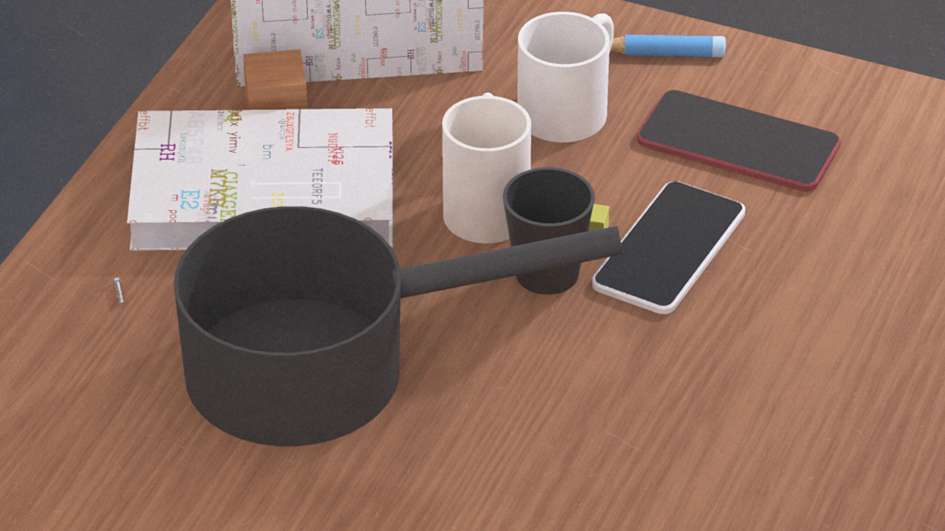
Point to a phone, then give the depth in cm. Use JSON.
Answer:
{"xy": [669, 247], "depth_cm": 251.6}

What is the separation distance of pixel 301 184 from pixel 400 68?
0.648 ft

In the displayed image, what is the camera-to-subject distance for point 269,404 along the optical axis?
2.33 m

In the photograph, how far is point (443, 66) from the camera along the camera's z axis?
2695 mm

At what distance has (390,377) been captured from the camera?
237.9 centimetres

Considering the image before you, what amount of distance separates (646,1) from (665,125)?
4.675 ft

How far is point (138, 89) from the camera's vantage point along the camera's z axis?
3901 mm

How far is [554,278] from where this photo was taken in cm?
247.1

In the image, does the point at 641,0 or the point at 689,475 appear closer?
the point at 689,475

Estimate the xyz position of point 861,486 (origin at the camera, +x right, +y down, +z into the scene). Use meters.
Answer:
(0.287, 0.163, 2.324)

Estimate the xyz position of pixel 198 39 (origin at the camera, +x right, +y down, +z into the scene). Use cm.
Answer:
(-23.8, -19.7, 273.7)

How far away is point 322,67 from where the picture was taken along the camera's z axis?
8.799 ft

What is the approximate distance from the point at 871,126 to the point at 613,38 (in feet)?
0.78

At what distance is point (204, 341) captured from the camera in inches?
91.15

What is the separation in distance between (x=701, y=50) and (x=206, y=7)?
4.713 ft

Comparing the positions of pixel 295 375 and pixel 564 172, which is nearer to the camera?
pixel 295 375

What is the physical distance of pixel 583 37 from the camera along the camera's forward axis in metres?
2.64

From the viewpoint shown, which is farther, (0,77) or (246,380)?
(0,77)

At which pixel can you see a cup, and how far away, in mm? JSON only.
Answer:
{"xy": [547, 217], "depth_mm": 2500}
